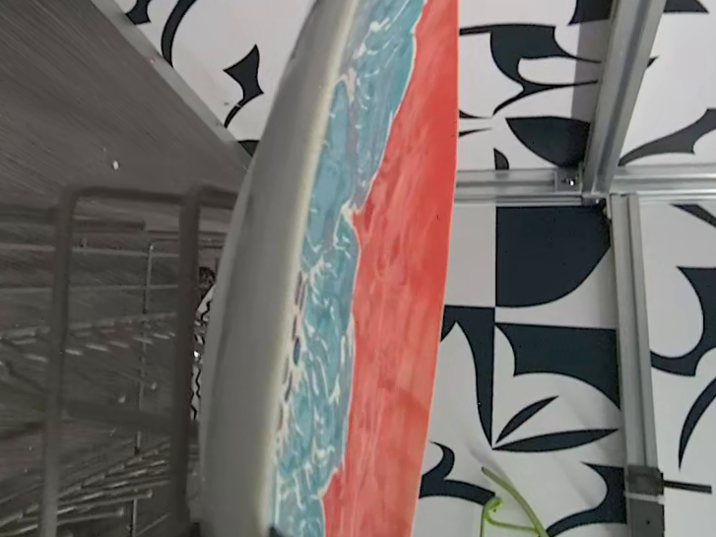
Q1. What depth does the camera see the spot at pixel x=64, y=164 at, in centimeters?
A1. 46.6

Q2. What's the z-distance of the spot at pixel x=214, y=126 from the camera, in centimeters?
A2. 77.4

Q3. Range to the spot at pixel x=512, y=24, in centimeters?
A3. 61.9

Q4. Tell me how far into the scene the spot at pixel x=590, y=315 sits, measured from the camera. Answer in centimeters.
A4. 89.2

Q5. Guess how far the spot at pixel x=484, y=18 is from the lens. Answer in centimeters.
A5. 61.0

